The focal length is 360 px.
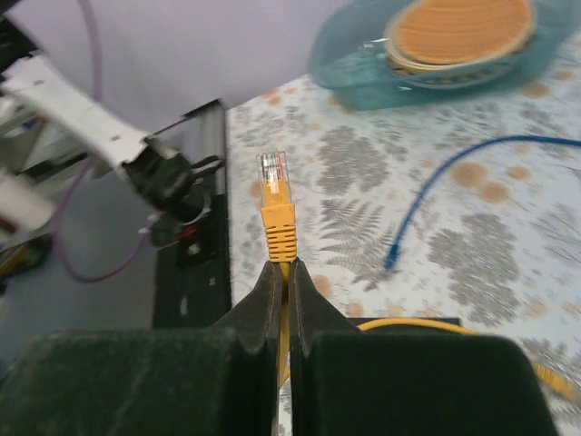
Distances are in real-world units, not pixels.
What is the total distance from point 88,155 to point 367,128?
2.364ft

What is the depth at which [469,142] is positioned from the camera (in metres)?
0.467

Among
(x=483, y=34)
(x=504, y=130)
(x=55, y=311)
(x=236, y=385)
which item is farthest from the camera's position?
(x=55, y=311)

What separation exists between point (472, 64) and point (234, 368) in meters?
0.539

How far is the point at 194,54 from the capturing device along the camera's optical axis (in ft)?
2.285

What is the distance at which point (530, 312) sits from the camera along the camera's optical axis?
33.3cm

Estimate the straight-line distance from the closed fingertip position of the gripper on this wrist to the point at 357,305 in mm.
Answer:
276

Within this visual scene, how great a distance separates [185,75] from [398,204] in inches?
20.72

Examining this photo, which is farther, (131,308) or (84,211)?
(84,211)

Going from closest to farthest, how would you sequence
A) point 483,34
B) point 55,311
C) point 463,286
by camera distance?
point 463,286 → point 483,34 → point 55,311

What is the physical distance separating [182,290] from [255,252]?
0.124m

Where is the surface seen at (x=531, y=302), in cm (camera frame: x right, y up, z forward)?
(23.0, -7.6, 33.8)

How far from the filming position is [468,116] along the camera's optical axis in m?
0.491

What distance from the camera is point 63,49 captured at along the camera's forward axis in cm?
65.6

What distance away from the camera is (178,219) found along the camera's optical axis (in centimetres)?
56.4

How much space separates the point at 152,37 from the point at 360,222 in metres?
0.531

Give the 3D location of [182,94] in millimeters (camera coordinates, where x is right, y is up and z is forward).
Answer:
(-230, 273, 758)

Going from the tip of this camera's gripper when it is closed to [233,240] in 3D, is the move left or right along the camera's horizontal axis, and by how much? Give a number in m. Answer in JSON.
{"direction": "left", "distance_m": 0.084}

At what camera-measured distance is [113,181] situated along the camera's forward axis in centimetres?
77.9

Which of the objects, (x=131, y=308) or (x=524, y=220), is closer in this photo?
(x=524, y=220)

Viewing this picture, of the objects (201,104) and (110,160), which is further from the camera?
(201,104)

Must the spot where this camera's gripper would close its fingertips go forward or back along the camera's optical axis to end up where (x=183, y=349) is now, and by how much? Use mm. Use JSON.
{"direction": "back", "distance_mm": 116}

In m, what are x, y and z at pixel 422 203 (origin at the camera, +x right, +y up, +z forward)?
(0.165, 0.024, 0.445)

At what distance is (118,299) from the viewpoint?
1.851 feet

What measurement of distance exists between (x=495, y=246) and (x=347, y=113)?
1.057ft

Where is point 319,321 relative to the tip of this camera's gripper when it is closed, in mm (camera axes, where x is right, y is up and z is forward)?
(8, -4, -66)

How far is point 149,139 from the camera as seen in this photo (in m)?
0.489
